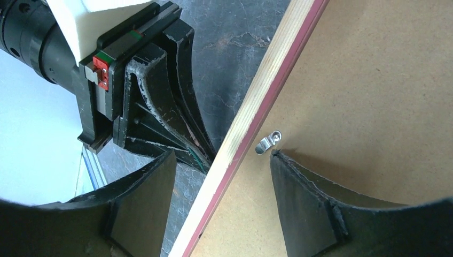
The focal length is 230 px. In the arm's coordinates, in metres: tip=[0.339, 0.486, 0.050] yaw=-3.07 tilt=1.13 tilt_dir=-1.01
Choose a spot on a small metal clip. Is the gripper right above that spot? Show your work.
Small metal clip: pixel (269, 141)
Going straight down, the gripper lands at: (251, 153)
Gap right in the image ≈ 0.017 m
Gap up in the image ≈ 0.008 m
Image right, in the arm's axes = (cos(yaw), sin(yaw)) = (cos(-3.07), sin(-3.07)) = (-0.997, -0.072)
Image up, in the arm's axes = (-sin(yaw), cos(yaw)) = (0.072, -0.997)
Move = gap right · image right + gap up · image up = 0.017 · (-0.997, -0.072) + 0.008 · (0.072, -0.997) = (-0.016, -0.009) m
Goal = tip + move = (0.339, 0.486) + (-0.016, -0.009) = (0.323, 0.477) m
Distance to move = √((-0.016)² + (-0.009)²) = 0.018 m
Lined up (within 0.02 m)? 0.018 < 0.02, so yes
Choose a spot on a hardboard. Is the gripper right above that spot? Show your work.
Hardboard: pixel (360, 114)
Going straight down, the gripper lands at: (251, 153)
Gap right in the image ≈ 0.072 m
Gap up in the image ≈ 0.023 m
Image right, in the arm's axes = (cos(yaw), sin(yaw)) = (cos(-3.07), sin(-3.07)) = (-0.997, -0.072)
Image up, in the arm's axes = (-sin(yaw), cos(yaw)) = (0.072, -0.997)
Move = gap right · image right + gap up · image up = 0.072 · (-0.997, -0.072) + 0.023 · (0.072, -0.997) = (-0.070, -0.028) m
Goal = tip + move = (0.339, 0.486) + (-0.070, -0.028) = (0.269, 0.458) m
Distance to move = √((-0.070)² + (-0.028)²) = 0.075 m
Lined up (within 0.02 m)? 0.075 ≥ 0.02, so no
